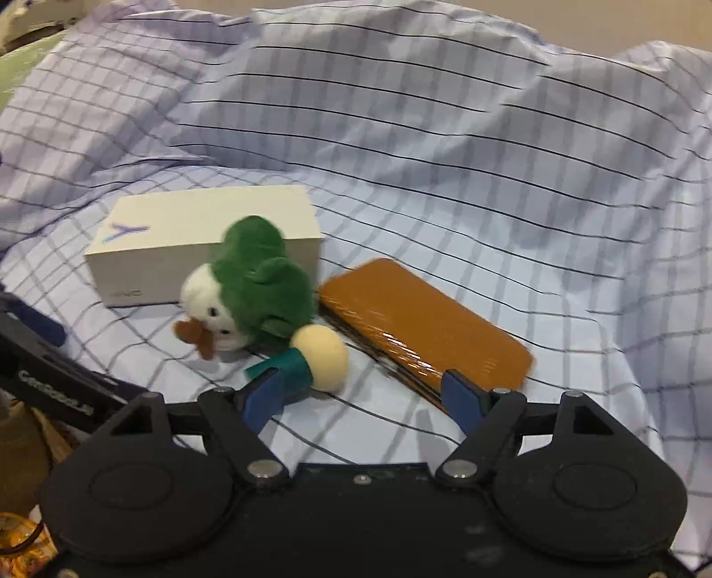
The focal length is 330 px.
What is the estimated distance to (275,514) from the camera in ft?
0.144

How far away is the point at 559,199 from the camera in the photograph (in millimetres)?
295

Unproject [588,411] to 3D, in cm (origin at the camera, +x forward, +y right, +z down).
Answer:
(7.1, 6.1, 3.3)

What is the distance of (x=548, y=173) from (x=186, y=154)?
488 mm

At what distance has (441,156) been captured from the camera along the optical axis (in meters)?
0.342

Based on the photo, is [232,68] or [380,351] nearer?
[380,351]

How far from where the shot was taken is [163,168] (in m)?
0.394

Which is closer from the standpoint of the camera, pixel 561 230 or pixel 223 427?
pixel 223 427

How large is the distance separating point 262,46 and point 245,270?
0.342m

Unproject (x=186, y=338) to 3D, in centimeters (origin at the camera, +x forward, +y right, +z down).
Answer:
(15.7, -9.5, 2.5)

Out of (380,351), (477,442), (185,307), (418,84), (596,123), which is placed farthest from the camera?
(418,84)

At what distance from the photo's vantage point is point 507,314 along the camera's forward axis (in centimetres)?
27.0

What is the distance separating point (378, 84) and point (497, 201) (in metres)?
0.199

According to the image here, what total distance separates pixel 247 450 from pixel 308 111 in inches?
16.38

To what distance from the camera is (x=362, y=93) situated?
1.173 feet

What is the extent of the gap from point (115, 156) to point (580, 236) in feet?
1.952

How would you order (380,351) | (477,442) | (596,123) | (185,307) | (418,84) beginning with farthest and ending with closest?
(418,84) > (596,123) > (380,351) > (185,307) > (477,442)

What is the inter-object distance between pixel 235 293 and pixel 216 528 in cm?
14.6

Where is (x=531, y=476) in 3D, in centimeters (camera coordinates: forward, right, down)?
(4.9, 3.1, 3.4)

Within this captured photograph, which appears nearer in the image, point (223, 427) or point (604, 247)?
point (223, 427)

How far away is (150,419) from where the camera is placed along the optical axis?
0.228 ft

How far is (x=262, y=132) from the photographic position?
394 millimetres

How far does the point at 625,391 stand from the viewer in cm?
17.8
